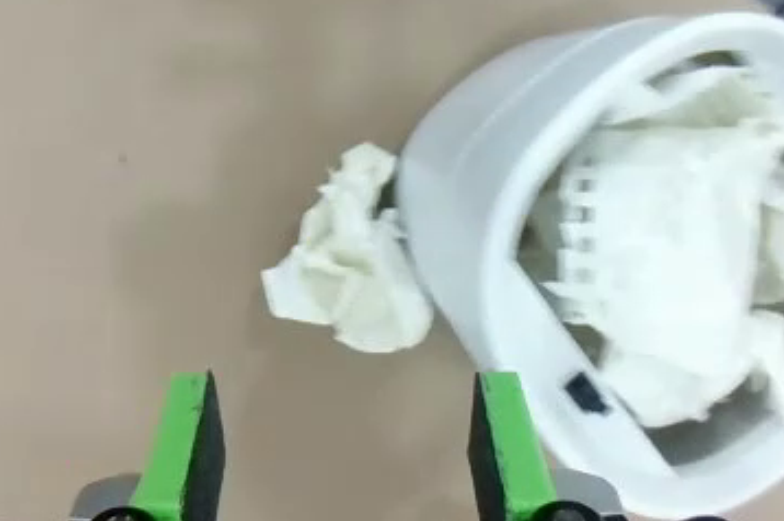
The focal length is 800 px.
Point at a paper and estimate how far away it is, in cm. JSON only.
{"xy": [344, 279], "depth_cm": 29.5}
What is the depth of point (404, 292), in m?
0.292
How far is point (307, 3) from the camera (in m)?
0.295
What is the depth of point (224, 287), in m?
0.308
